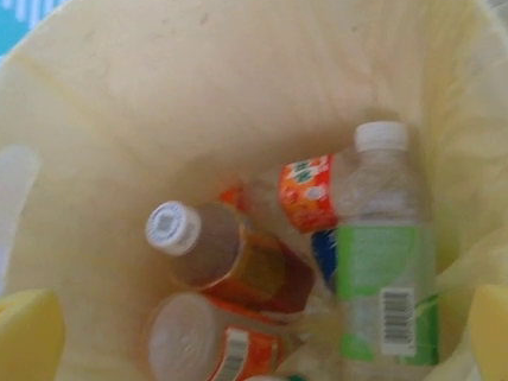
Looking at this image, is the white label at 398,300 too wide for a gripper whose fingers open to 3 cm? Nope
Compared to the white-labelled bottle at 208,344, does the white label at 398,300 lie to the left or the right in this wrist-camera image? Right
